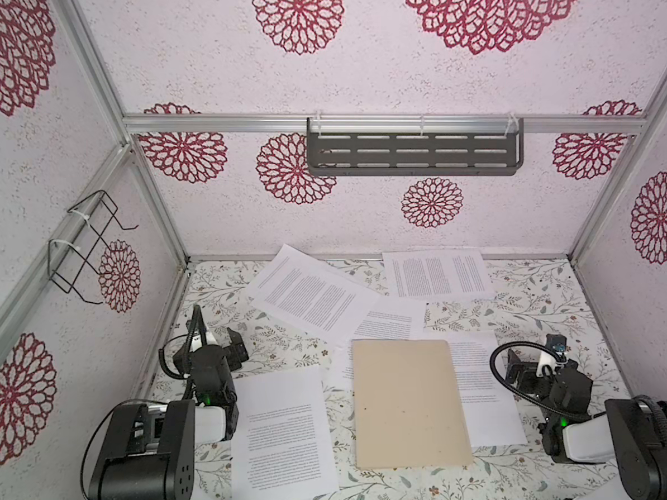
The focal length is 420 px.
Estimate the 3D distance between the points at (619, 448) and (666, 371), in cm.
55.1
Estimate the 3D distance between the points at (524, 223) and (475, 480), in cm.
72.8
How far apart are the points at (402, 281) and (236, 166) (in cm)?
53.5
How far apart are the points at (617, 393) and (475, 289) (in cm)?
41.9
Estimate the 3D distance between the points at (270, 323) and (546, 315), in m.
0.734
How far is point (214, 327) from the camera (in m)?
1.078
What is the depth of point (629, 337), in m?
1.025
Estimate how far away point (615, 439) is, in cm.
52.4
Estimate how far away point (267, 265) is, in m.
1.225
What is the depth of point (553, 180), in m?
1.092
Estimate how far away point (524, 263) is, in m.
1.235
